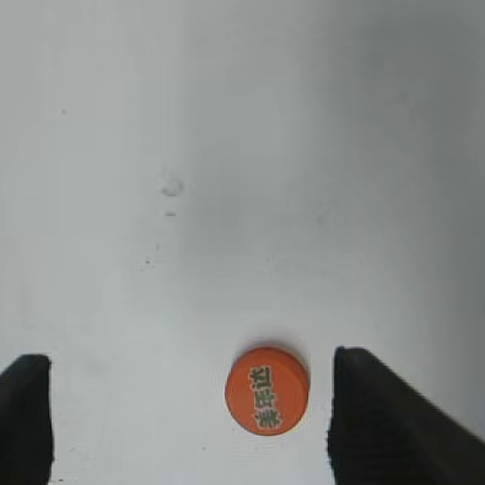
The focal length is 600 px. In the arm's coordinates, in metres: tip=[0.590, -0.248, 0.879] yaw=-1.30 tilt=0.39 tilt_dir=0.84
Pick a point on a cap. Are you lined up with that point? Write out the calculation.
Cap: at (267, 389)
Going straight down, the gripper lands at: (244, 316)
Gap right in the image ≈ 0.008 m
Gap up in the image ≈ -0.022 m
Image right, in the arm's axes = (cos(yaw), sin(yaw)) = (cos(-1.30), sin(-1.30)) = (0.267, -0.964)
Image up, in the arm's axes = (-sin(yaw), cos(yaw)) = (0.964, 0.267)
Move = gap right × image right + gap up × image up = 0.008 × (0.267, -0.964) + (-0.022) × (0.964, 0.267) = (-0.019, -0.014) m
Target = tip + move = (0.590, -0.248) + (-0.019, -0.014) = (0.571, -0.262) m
Length of the move = √((-0.019)² + (-0.014)²) = 0.024 m
Lined up (within 0.02 m)? 0.024 ≥ 0.02, so no
